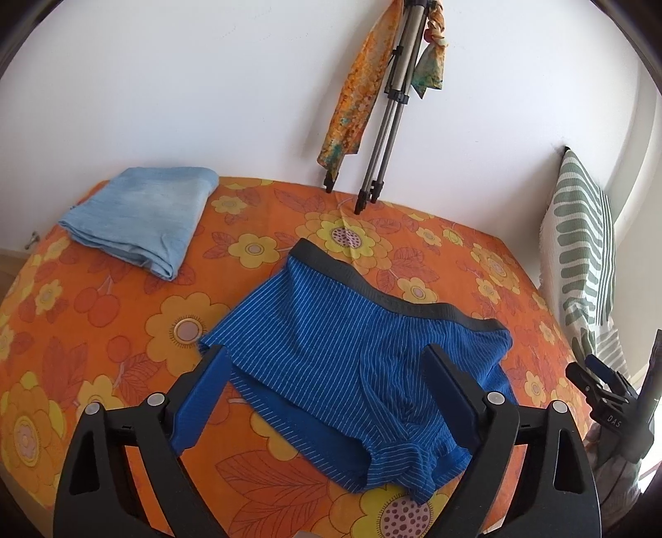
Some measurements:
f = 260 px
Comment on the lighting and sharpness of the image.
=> The scene is evenly lit and mostly in focus, with some wide-angle distortion.
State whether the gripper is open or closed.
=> The gripper is open, with its two jaws spread wide apart.
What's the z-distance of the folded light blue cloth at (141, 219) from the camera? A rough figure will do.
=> 30 centimetres
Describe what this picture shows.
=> A robot gripper reaches toward blue striped shorts lying on an orange floral cover, with a folded light blue cloth, a tripod draped with patterned fabric, and a green and white cushion nearby.
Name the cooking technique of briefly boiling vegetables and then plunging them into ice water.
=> Blanching
